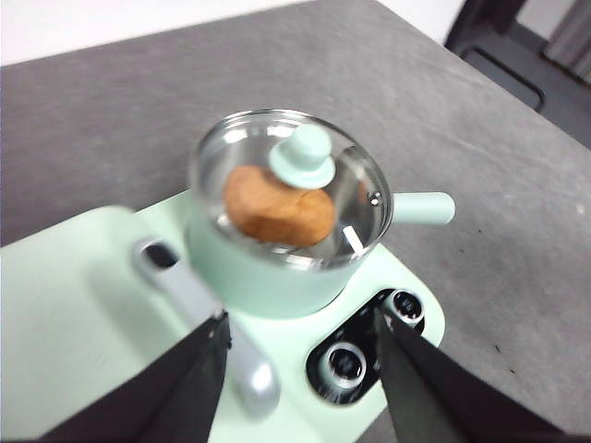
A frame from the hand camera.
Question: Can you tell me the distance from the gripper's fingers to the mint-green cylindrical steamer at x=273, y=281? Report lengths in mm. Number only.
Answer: 167

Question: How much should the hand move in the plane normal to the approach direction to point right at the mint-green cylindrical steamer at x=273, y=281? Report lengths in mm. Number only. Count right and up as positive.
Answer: (-21, -68)

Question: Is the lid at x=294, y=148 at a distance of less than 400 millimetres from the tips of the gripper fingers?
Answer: Yes

